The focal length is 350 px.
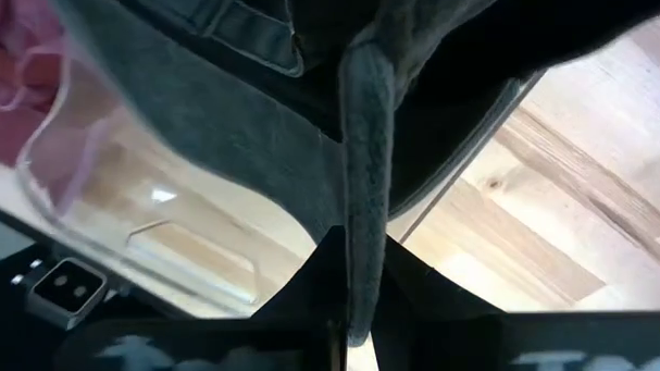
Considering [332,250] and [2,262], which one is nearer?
[332,250]

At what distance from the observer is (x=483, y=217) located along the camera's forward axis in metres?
0.248

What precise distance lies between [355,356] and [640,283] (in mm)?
244

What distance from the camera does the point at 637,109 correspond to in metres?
0.198

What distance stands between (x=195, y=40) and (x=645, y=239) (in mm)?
311

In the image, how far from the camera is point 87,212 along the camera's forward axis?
0.304m

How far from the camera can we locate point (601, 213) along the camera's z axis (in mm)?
233

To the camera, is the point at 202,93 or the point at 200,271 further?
the point at 200,271

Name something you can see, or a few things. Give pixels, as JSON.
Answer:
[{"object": "grey fabric", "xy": [355, 208]}]

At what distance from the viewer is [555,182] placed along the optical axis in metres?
0.227

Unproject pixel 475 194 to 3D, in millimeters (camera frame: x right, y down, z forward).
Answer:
(99, 6, 240)

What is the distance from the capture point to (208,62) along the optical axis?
0.615 ft

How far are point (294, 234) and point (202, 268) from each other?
3.93 inches

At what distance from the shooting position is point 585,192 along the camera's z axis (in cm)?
22.7

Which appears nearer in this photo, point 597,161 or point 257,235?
point 597,161

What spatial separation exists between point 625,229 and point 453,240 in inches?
4.35

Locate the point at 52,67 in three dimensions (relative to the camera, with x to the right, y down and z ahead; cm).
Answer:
(-18.5, -7.9, 23.1)

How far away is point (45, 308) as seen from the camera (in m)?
0.297
